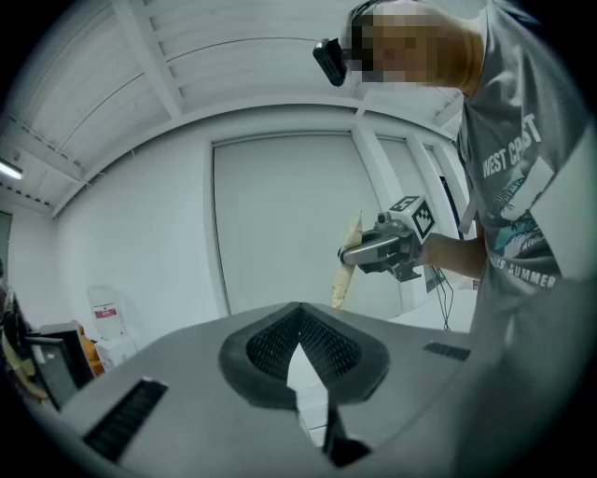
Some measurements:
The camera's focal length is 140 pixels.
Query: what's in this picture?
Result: a person in a printed grey t-shirt and a head-mounted device holds a grey gripper with a pale, thin item at its tip, seen through a fisheye camera.
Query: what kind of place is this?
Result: a plain indoor room with white walls
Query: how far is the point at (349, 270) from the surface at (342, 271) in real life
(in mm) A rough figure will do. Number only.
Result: 12
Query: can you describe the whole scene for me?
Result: the wide, curved view shows a white room with a sloped, beamed ceiling and a large pale panel on the wall. someone on the right, with their face blurred out, holds a gripper that has black-and-white square markers on it. grey and black gripper parts fill the bottom, and there's some clutter on the left.
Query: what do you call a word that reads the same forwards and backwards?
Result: a palindrome
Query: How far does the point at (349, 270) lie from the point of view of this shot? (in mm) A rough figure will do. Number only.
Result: 248
